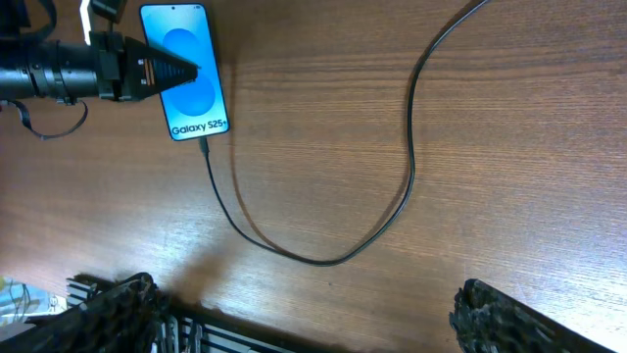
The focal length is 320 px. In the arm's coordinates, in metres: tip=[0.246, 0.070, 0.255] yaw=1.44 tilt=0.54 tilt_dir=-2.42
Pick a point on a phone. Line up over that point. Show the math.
Phone: pixel (174, 23)
Going straight down, the gripper lands at: (414, 189)
Offset right in the image ~ -0.269 m
Offset up in the image ~ 0.189 m
Image right, in the arm's axes = (cos(yaw), sin(yaw)) = (cos(1.44), sin(1.44)) = (0.130, 0.991)
Image up, in the arm's axes = (-sin(yaw), cos(yaw)) = (-0.991, 0.130)
Move = offset right * image right + offset up * image up = -0.269 * (0.130, 0.991) + 0.189 * (-0.991, 0.130) = (-0.222, -0.242) m
New position = tip + move = (0.246, 0.070) + (-0.222, -0.242) = (0.024, -0.172) m
Length of the move = sqrt((-0.222)**2 + (-0.242)**2) = 0.328 m
Already lined up (within 0.02 m)? 0.328 >= 0.02, so no
